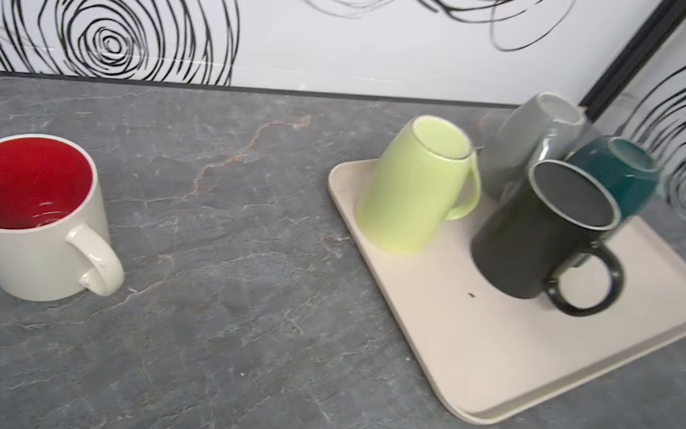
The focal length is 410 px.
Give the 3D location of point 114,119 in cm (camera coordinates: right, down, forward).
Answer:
(-24.5, -9.5, 41.4)

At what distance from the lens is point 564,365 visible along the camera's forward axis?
388 millimetres

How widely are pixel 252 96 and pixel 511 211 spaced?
1.051 ft

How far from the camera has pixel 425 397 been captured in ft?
1.074

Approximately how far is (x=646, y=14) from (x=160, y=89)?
0.712 metres

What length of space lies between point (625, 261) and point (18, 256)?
0.593 meters

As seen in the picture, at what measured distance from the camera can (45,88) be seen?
412 mm

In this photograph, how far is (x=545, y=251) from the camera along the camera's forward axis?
0.381m

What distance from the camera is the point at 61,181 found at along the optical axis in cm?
28.6

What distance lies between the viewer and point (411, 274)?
401 mm

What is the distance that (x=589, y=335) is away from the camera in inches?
16.64

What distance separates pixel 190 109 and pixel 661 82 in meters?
0.707

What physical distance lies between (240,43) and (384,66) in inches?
8.14

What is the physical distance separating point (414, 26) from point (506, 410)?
454 mm

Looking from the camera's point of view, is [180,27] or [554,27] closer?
[180,27]

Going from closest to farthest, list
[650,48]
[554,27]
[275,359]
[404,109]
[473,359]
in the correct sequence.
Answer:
[275,359] → [473,359] → [404,109] → [554,27] → [650,48]

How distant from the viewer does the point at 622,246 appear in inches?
20.87

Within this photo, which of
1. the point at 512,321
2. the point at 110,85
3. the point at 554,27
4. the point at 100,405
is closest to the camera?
the point at 100,405

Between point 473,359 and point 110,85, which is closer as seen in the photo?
point 473,359

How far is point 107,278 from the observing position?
253 millimetres

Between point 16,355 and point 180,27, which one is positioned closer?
point 16,355

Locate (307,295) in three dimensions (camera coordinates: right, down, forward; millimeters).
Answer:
(-33, 66, 352)

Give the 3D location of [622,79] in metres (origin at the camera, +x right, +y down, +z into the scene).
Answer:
(0.442, -0.202, 0.740)
